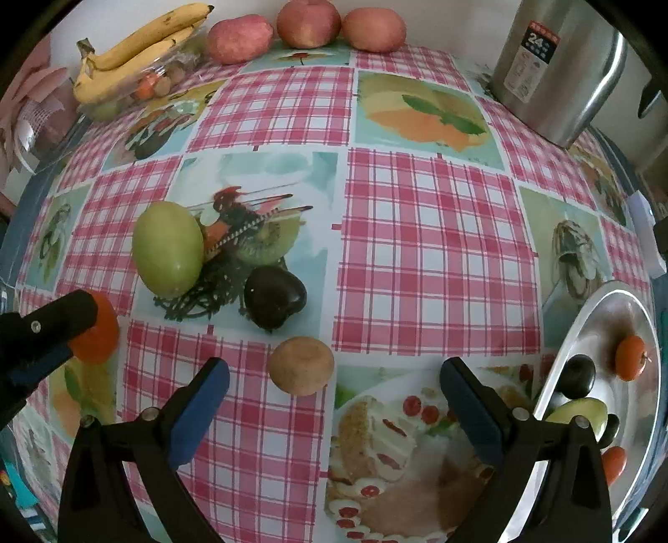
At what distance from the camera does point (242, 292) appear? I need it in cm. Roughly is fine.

It's about 12 cm away.

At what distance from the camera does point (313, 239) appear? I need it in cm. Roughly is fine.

It's about 13 cm away.

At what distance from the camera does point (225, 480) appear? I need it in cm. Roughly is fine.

It's about 9 cm away.

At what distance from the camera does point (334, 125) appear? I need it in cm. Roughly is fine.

It's about 15 cm away.

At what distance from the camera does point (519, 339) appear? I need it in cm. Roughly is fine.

It's about 11 cm away.

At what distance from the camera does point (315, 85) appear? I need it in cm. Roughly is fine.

It's about 16 cm away.

